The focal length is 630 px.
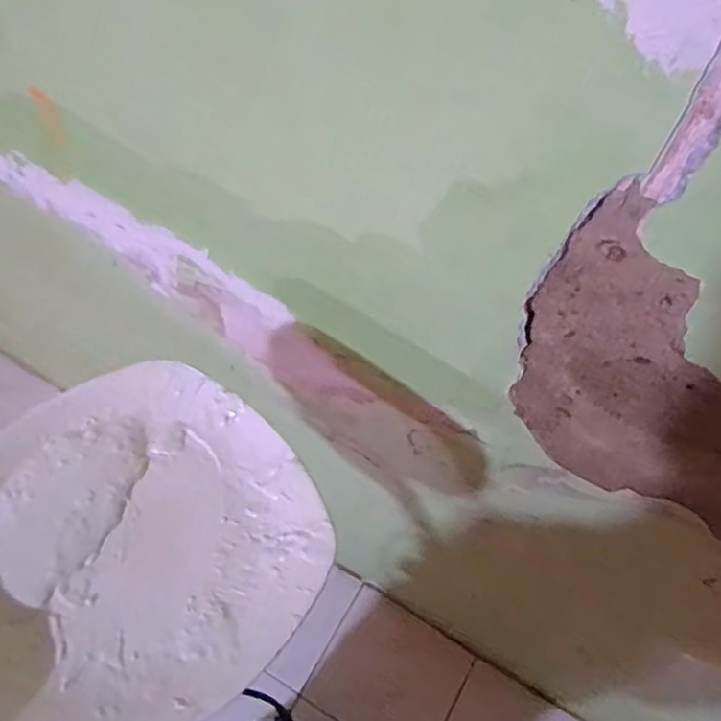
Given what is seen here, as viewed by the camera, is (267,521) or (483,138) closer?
(483,138)

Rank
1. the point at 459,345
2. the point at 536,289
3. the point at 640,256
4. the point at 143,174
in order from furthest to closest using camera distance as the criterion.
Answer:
the point at 143,174, the point at 459,345, the point at 536,289, the point at 640,256

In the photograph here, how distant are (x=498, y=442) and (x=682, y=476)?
0.16 meters

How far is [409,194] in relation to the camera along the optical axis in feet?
1.44

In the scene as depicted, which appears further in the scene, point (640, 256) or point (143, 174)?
point (143, 174)

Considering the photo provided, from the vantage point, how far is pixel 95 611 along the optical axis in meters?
0.39

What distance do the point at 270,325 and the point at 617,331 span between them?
353 mm

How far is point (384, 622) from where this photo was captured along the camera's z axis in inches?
55.93

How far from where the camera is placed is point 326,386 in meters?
0.71

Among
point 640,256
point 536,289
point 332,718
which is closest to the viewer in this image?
point 640,256

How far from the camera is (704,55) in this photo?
0.27m

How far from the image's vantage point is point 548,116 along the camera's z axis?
0.33m

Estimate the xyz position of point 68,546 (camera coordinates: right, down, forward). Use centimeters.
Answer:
(-18.9, 12.0, 40.2)

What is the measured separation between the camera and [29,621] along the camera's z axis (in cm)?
37.7

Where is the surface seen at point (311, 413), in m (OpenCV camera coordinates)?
(-0.062, 0.067, 0.790)

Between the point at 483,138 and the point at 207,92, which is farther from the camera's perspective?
the point at 207,92

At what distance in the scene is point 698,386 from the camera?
0.43 metres

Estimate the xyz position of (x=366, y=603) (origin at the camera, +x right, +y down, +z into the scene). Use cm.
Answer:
(1.4, 56.2, 143.8)

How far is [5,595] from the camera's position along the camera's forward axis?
0.38m

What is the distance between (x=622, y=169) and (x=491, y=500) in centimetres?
48.6

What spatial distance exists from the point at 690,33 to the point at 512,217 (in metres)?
0.14

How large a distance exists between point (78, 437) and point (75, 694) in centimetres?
16.7

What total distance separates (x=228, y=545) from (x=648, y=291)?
311 millimetres
